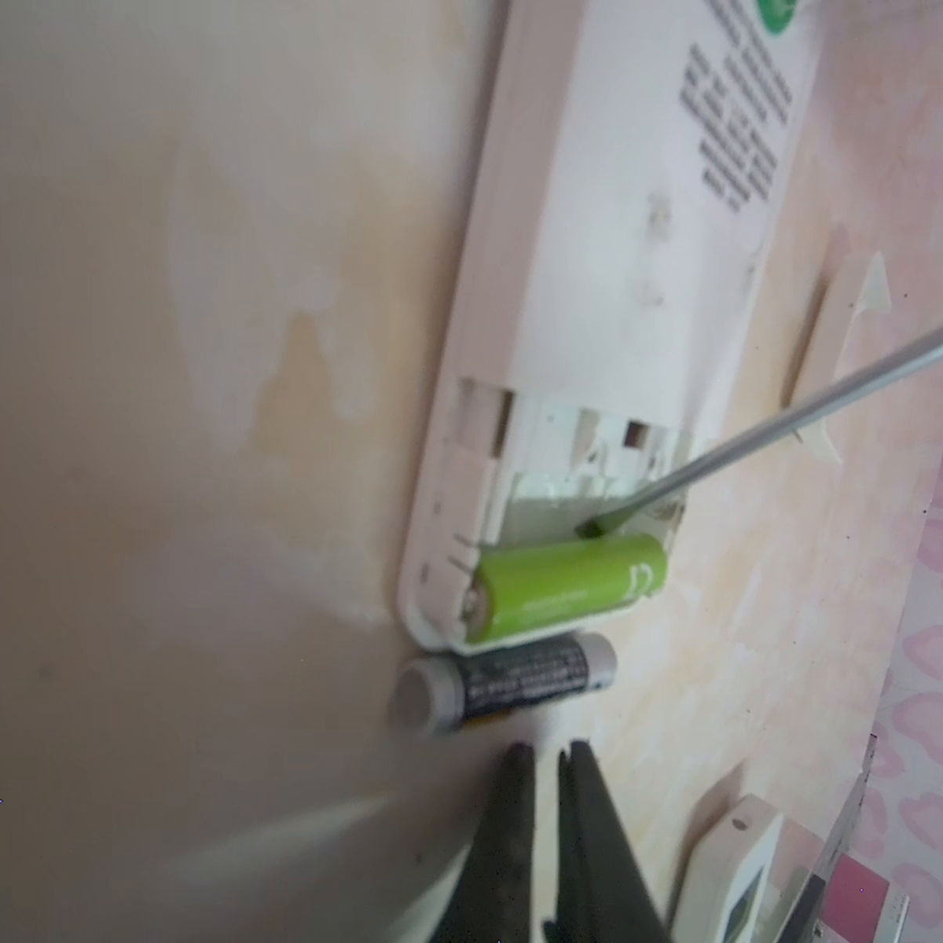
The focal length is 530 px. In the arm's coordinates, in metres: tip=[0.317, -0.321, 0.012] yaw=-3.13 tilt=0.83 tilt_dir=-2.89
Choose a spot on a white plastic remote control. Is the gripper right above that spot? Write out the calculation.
White plastic remote control: at (625, 284)
Going straight down, the gripper lands at: (518, 759)
Offset right in the image ≈ 0.003 m
Offset up in the image ≈ 0.078 m
Image right, in the arm's axes = (cos(yaw), sin(yaw)) = (cos(-3.13), sin(-3.13)) = (-1.000, -0.012)
Image up, in the arm's axes = (-sin(yaw), cos(yaw)) = (0.012, -1.000)
Move = offset right * image right + offset up * image up = 0.003 * (-1.000, -0.012) + 0.078 * (0.012, -1.000) = (-0.002, -0.078) m
New position = tip + move = (0.317, -0.321) + (-0.002, -0.078) = (0.315, -0.399) m
Distance to move = sqrt((-0.002)^2 + (-0.078)^2) = 0.078 m
Lined up (within 0.02 m)? 0.078 >= 0.02, so no
